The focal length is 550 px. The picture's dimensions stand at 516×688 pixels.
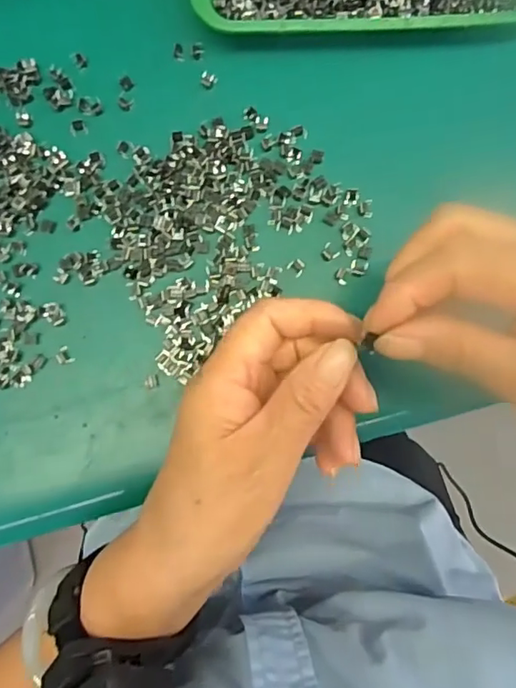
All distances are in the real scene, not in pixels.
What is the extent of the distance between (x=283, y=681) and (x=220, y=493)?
3.99 inches

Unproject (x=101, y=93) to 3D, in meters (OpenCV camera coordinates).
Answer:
(-0.086, -0.138, 0.295)

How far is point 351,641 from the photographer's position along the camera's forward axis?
0.273 meters

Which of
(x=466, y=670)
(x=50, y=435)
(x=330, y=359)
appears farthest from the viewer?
(x=50, y=435)

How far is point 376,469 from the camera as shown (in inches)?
20.60

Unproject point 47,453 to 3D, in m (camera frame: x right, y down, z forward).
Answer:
(-0.106, 0.054, 0.279)

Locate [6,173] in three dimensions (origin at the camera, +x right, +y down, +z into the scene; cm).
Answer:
(-13.3, -9.1, 28.5)

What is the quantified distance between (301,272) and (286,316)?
7.4 centimetres

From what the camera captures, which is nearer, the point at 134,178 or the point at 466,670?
the point at 466,670

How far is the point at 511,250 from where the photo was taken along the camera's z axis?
0.617 feet

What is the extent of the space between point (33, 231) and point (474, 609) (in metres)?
0.302

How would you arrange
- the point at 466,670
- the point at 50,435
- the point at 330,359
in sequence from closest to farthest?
the point at 330,359
the point at 466,670
the point at 50,435

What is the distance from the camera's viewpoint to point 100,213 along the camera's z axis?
0.287 meters

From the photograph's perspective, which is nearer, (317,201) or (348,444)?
(348,444)

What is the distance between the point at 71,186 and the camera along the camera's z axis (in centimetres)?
28.7

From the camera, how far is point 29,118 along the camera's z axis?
0.960 feet

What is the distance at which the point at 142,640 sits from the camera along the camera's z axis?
0.238 metres

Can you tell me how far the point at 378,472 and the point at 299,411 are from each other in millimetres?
333

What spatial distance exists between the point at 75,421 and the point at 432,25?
278 mm

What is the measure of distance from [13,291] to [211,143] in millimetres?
130

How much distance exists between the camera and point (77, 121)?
291 mm

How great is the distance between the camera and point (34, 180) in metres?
0.287

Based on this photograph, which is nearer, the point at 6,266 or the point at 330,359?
the point at 330,359
